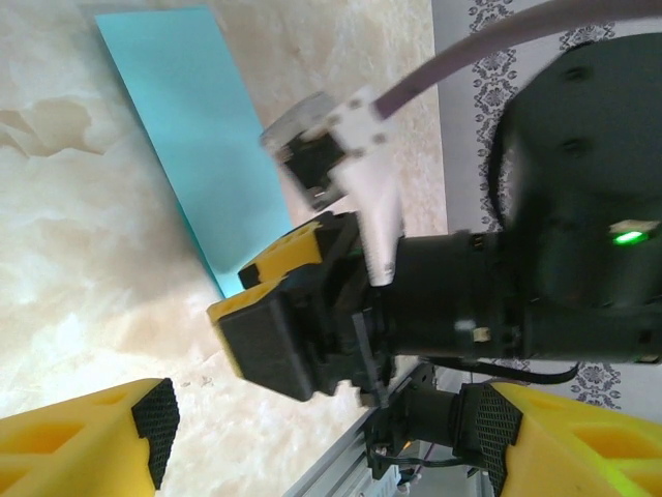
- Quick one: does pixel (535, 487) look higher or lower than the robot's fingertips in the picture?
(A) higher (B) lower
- (B) lower
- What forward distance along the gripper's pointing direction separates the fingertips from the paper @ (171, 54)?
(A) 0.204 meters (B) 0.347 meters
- (A) 0.204 meters
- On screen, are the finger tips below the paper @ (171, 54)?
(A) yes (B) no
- (A) yes
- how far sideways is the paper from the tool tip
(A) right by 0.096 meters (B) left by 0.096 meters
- (B) left by 0.096 meters
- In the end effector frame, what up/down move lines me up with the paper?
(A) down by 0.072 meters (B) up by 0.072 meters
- (B) up by 0.072 meters
